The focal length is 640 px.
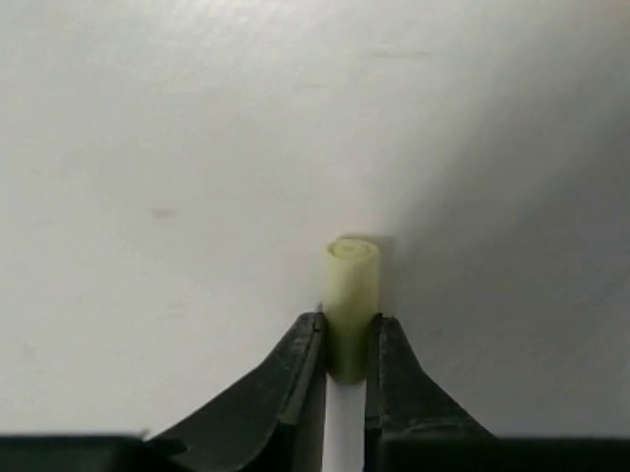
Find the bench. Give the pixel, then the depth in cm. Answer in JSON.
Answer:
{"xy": [109, 106], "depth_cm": 14.3}

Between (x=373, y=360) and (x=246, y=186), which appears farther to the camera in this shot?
(x=246, y=186)

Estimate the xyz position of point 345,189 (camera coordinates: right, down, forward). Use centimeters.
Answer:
(0.7, -1.0, 14.0)

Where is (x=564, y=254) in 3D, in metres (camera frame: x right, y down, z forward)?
(0.054, 0.004, 0.135)

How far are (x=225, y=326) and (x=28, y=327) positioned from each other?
0.175 feet

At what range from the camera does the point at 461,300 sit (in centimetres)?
14.4

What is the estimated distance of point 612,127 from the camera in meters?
0.123

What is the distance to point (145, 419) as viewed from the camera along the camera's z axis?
17.6 centimetres

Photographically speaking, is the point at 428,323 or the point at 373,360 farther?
the point at 428,323

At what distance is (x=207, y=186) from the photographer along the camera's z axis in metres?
0.146

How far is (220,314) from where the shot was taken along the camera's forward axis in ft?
0.519

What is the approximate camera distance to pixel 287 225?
14.5 centimetres

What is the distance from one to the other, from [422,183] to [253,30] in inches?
1.83

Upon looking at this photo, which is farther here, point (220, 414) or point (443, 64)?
point (443, 64)

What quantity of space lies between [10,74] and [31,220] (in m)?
0.034

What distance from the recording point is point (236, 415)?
8.7cm

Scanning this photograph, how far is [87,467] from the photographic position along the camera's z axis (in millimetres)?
34
